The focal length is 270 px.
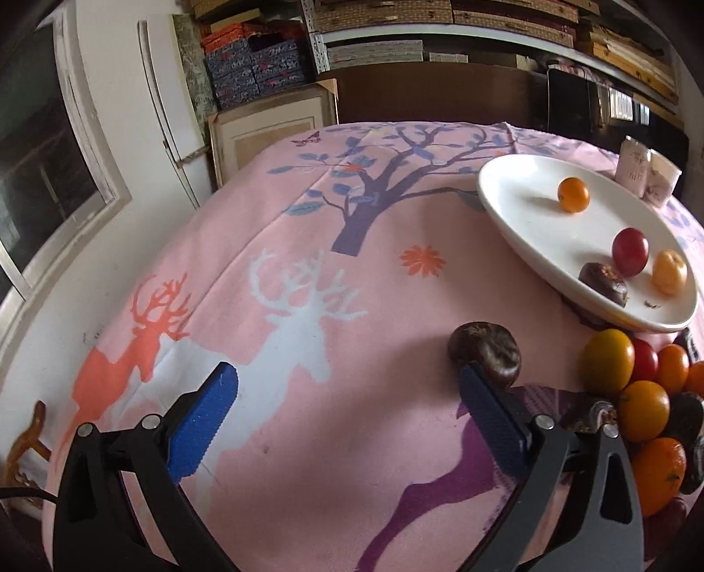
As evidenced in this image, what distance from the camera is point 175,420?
66 mm

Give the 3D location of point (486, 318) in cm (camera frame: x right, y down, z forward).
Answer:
(8.2, 1.9, 15.1)

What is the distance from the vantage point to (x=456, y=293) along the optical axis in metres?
0.167

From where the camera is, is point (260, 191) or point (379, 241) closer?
point (379, 241)

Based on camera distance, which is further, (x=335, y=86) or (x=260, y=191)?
(x=335, y=86)

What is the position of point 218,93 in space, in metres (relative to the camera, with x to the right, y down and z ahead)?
(-0.681, -0.997, 1.020)

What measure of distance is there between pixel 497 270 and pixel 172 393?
0.778ft

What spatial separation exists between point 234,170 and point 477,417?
135.6cm

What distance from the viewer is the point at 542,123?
2.427ft

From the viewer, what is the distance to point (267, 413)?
0.425ft

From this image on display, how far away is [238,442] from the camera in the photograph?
0.118 meters

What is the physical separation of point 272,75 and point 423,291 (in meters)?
1.316

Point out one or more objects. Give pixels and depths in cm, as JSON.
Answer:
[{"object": "lone chestnut", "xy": [484, 354], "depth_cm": 11.1}]

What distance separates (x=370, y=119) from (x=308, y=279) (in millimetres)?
1019

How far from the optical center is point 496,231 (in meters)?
0.203

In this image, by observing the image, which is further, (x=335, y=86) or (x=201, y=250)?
(x=335, y=86)

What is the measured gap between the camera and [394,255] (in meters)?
0.201

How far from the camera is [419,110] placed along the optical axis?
0.888m
